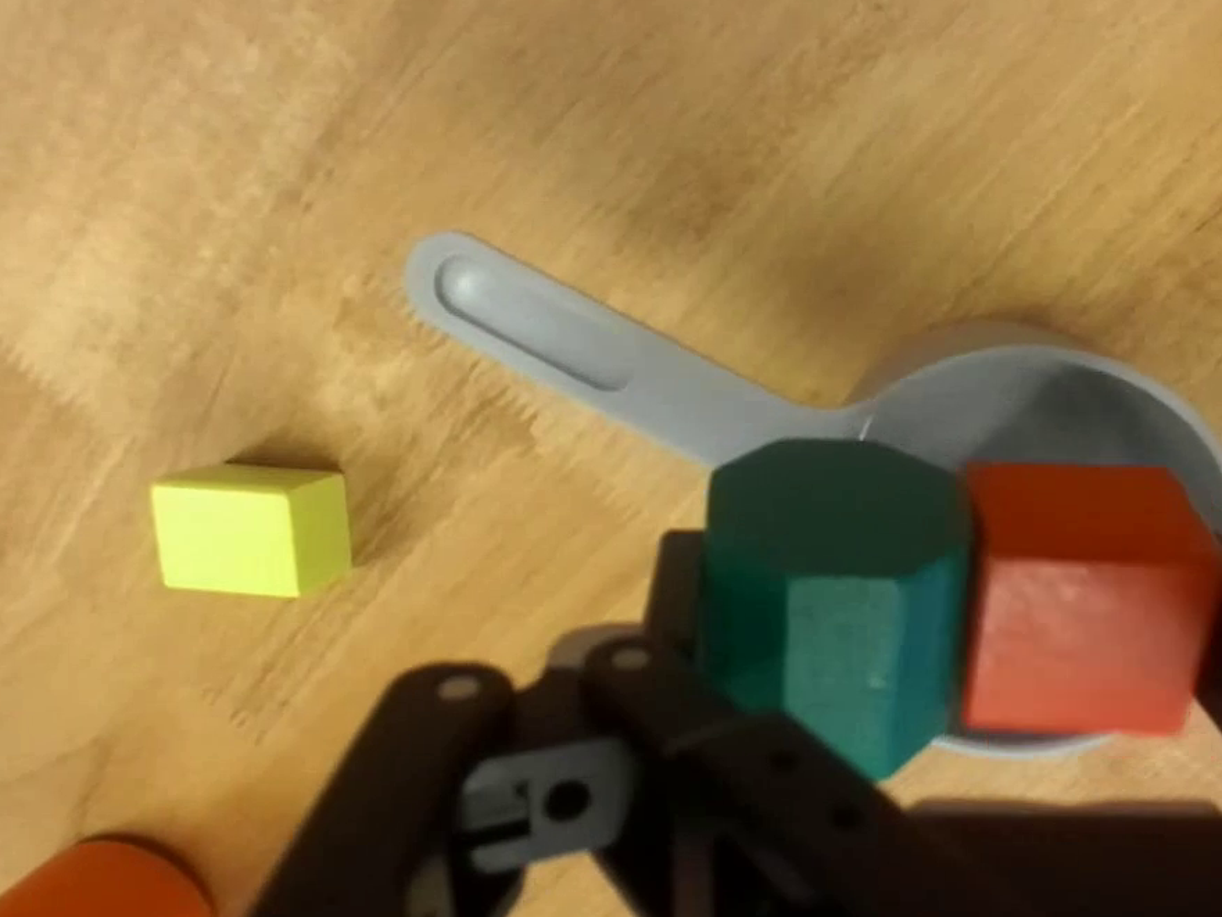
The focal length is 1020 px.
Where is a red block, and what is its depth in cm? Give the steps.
Pixel: (1085, 597)
Edge pixels: (1091, 735), (1094, 468)
Apparent span = sqrt((1094 - 1091)^2 + (735 - 468)^2) = 267 px
Real span ≈ 4.0 cm
Depth = focal length * real span / apparent span = 1020 * 4.0 / 267 = 15.3 cm
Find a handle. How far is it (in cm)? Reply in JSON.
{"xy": [579, 346], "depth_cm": 19.1}
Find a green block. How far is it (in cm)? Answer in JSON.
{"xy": [841, 583], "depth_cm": 13.1}
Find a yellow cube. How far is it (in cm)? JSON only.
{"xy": [243, 530], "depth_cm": 24.1}
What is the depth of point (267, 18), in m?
0.23
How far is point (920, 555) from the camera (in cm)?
13.6
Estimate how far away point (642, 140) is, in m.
0.23
